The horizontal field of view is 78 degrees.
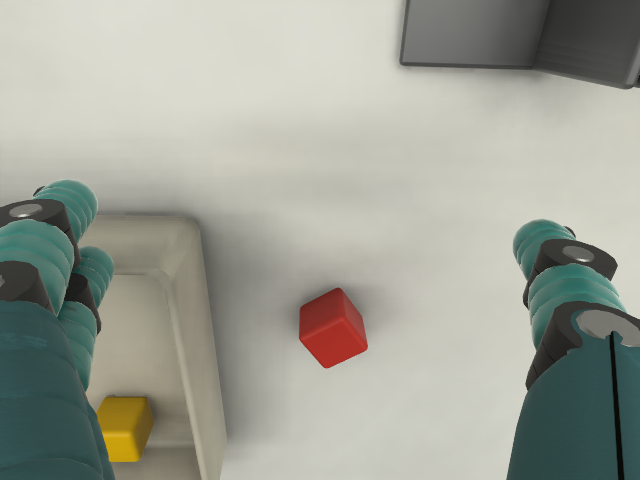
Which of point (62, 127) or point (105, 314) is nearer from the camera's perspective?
point (62, 127)

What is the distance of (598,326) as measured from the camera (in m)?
0.077

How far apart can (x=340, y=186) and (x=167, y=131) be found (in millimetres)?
82

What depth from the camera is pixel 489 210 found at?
0.651ft

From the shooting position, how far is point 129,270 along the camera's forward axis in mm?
151

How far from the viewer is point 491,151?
7.22 inches

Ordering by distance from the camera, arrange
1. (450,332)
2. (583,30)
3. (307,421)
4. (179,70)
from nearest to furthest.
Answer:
(583,30)
(179,70)
(450,332)
(307,421)

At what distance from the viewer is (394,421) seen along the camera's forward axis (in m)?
0.276

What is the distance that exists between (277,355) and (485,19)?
0.203m

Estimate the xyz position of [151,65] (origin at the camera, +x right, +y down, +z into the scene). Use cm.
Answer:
(-6.9, -7.2, 16.1)

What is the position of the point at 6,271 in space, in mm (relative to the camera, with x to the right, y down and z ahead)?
(-57, 6, 71)

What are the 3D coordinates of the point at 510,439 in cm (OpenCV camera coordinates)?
(14.1, 14.8, 29.0)

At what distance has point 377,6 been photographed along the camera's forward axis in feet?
0.504

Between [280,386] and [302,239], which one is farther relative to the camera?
[280,386]

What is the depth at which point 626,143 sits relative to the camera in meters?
0.184

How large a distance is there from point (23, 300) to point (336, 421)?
247 mm

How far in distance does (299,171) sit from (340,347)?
0.092 m

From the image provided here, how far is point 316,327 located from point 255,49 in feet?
0.428

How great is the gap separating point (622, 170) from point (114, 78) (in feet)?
0.776

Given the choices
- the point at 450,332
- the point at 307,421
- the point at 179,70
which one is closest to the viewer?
the point at 179,70

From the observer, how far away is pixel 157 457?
0.265 metres

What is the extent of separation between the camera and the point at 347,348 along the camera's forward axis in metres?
0.203

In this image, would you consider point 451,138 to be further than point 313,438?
No
